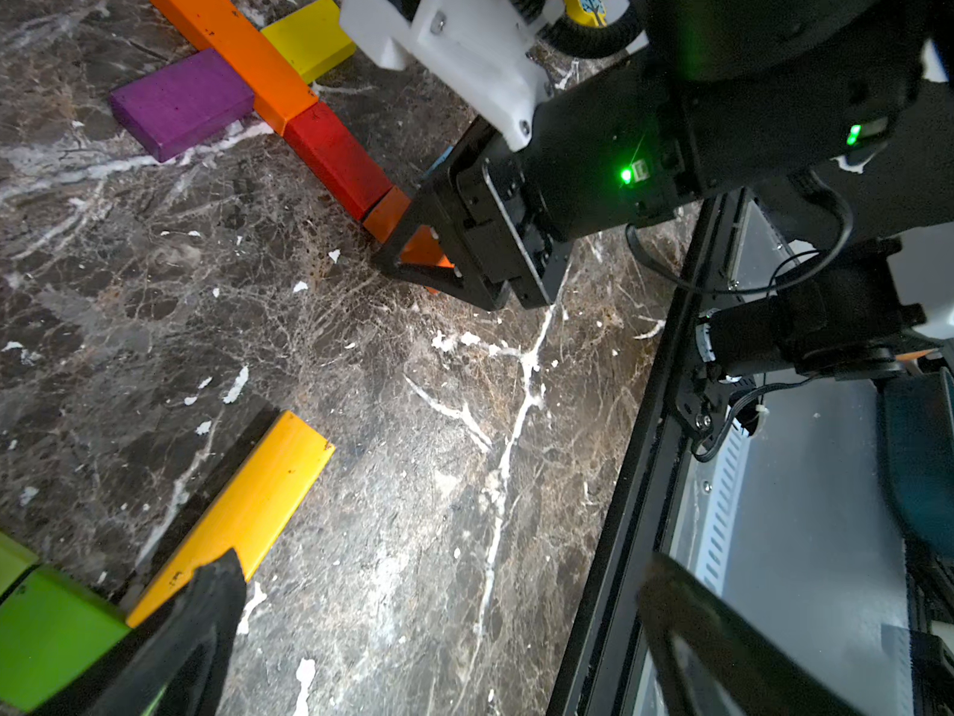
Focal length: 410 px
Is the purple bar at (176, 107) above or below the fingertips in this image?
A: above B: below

A

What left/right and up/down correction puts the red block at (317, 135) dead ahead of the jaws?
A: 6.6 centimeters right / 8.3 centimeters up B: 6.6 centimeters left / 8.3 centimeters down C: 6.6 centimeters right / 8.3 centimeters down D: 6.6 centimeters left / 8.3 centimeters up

D

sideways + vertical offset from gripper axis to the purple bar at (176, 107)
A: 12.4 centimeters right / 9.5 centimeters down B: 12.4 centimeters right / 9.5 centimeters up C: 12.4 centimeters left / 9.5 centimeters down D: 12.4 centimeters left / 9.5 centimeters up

D

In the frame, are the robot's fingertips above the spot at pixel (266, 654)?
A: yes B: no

A

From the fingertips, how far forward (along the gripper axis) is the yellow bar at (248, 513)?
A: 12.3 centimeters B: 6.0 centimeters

B

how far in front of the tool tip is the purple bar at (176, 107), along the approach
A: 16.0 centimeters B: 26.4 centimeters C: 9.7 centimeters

A

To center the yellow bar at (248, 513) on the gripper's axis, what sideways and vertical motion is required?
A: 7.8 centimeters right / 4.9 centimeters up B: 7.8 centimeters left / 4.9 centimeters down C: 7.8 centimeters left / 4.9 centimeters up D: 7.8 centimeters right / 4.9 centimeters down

B

